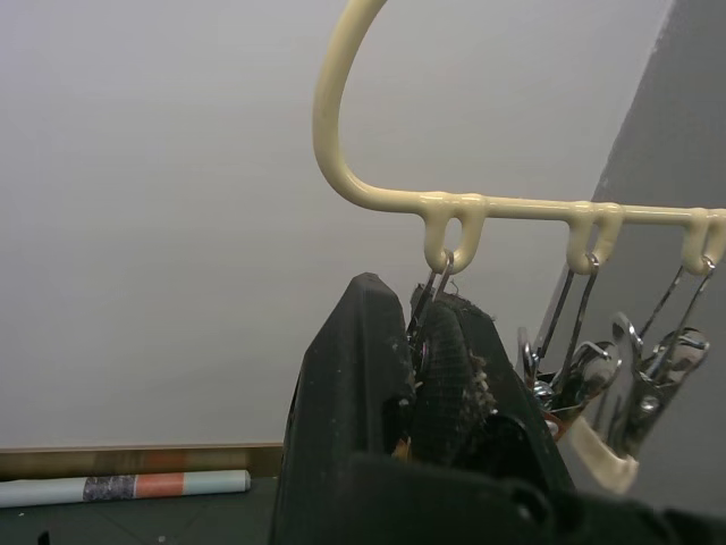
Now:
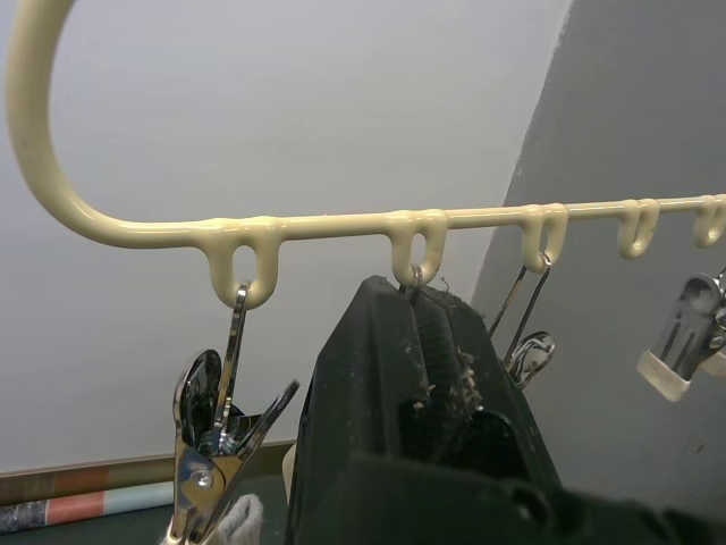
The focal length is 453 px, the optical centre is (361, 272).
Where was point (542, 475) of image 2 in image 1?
on the gripper
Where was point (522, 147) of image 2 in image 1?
[608, 156]
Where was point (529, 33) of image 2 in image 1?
[622, 39]
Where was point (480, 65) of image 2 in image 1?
[568, 73]
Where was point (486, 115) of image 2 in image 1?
[571, 124]
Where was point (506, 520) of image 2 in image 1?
on the gripper
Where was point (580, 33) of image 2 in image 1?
[681, 37]
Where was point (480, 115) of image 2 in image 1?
[565, 124]
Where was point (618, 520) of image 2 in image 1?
on the gripper
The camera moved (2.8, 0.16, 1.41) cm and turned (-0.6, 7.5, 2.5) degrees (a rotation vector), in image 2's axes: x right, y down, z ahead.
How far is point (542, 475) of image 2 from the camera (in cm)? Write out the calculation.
In image 1: it moves with the camera, so can't triangulate
Depth ≈ 6.3 cm
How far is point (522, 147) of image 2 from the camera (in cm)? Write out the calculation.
In image 1: (608, 156)
Lens distortion: small
With the camera's turn undone = (608, 156) rotated by (0.6, -7.5, -2.5) degrees = (531, 149)
Disparity in x = 531 − 522 = 9 px, too small to triangulate
Depth ≈ 90.4 cm
